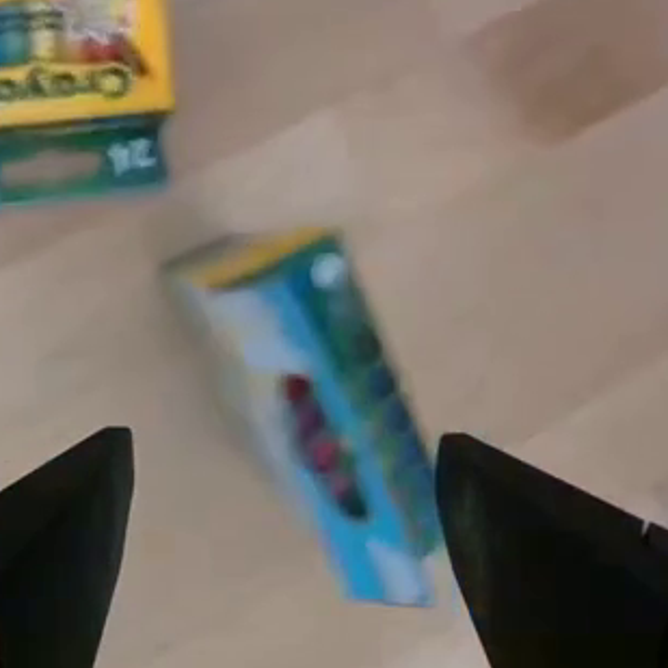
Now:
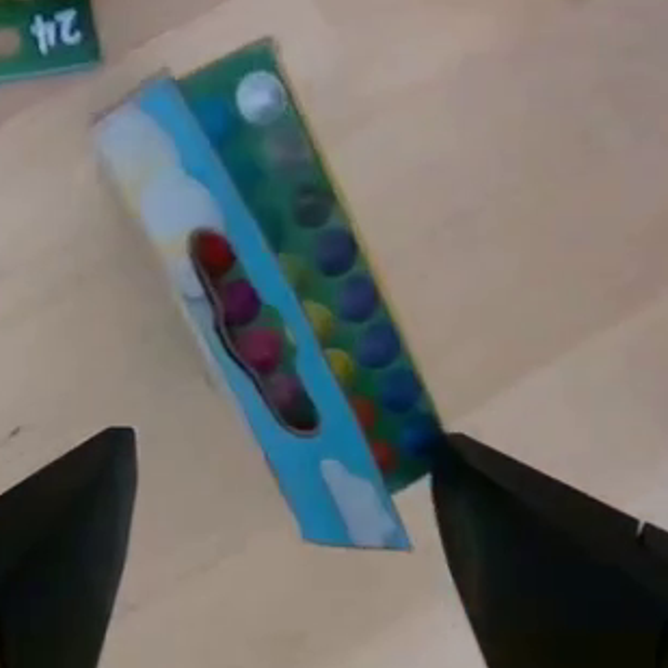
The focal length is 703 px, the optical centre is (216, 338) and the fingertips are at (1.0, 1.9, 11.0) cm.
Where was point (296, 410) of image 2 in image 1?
[350, 502]
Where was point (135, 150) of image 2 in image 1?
[241, 315]
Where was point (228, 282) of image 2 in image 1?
[301, 406]
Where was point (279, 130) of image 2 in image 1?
[341, 294]
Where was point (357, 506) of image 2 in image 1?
[395, 574]
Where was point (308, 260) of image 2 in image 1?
[363, 388]
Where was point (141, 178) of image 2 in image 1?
[245, 334]
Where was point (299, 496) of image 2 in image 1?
[351, 567]
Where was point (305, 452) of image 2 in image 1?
[357, 534]
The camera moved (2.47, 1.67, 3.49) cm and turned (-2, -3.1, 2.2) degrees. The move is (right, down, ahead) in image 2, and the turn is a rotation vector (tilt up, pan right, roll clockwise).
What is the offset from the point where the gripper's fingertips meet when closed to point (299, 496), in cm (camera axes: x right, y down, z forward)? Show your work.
Match in image 1: (351, 567)
Lens distortion: small
Without the rotation = (351, 567) rotated by (2, 3.1, -2.2) degrees = (398, 537)
Parallax in x = 398 - 299 = 99 px
Pixels from centre = 398 - 216 = 182 px
Depth = (focal length * move right - pixels from centre * move ahead) / parallax = (703 * 2.47 - 182 * 3.49) / 99 = (1736.41 - 635.18) / 99 = 1101.23 / 99 = 11.1 cm
Right of the camera = (x - centre x) * depth / focal length = (299 - 216) * 11.1 / 703 = 1.3 cm
Down from the camera = (y - centre y) * depth / focal length = (496 - 338) * 11.1 / 703 = 2.5 cm
From the fingertips = (right, down, depth) - fingertips = (1.3, 2.5, 11.1) - (1.0, 1.9, 11.0) = (0.3, 0.6, 0.1) cm
If I closed now, would that point be between the fingertips? yes
